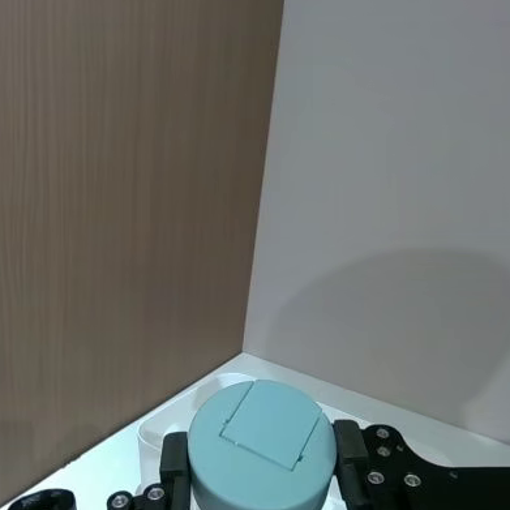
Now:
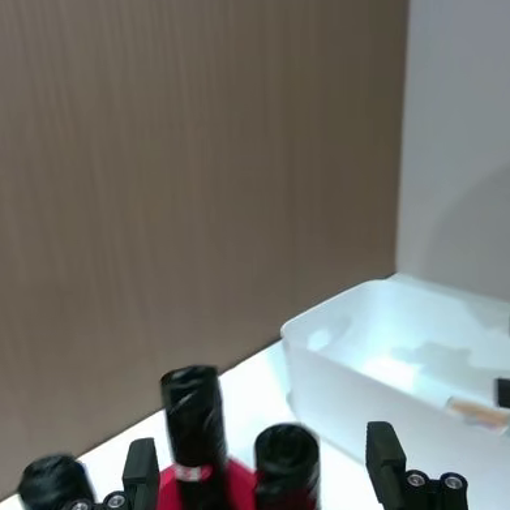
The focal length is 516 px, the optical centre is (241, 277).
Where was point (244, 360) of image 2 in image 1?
[88, 450]
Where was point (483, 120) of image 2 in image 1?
[327, 225]
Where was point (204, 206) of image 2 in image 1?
[61, 293]
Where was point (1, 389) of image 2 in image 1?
out of view
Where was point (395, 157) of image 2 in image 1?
[249, 245]
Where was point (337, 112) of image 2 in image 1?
[200, 204]
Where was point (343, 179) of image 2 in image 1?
[201, 265]
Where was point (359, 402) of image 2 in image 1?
hidden
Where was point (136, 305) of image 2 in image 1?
out of view
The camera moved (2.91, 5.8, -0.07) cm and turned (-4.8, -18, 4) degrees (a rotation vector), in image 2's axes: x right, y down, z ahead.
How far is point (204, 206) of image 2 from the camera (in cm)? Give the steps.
In image 1: (61, 293)
Lens distortion: small
Corrected for the turn = (61, 293) rotated by (4.8, 18, -4) degrees = (230, 256)
Disparity in y = 256 - 206 = 50 px
Pixels from centre = 256 - 277 = -21 px
Depth = (focal length × move down - pixels from centre × move ahead) / disparity = (516 × 5.8 - (-21) × (-0.07)) / 50 = (2992.8 - 1.47) / 50 = 2991.33 / 50 = 59.8 cm
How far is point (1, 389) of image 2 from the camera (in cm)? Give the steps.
In image 1: out of view, so can't triangulate
Estimated depth ≈ 47.4 cm
